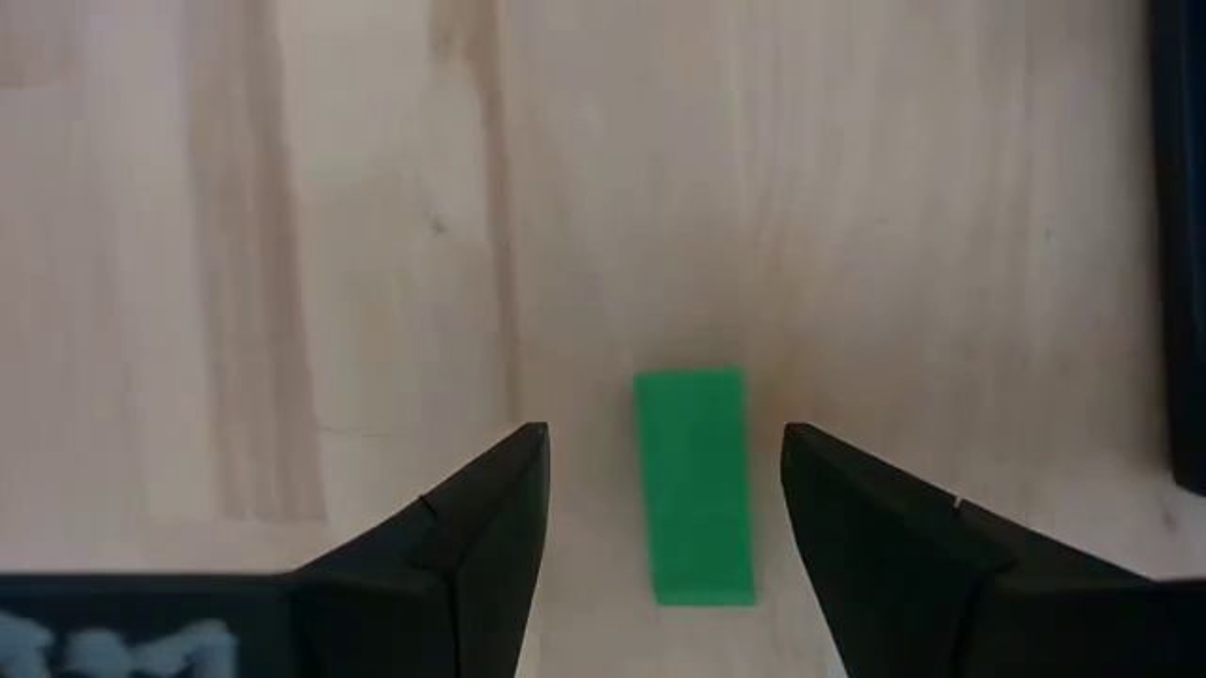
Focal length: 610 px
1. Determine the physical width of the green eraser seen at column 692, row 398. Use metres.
0.019 m.
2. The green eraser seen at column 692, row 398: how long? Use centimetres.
4.7 cm.
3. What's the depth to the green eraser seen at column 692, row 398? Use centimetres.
11.5 cm.
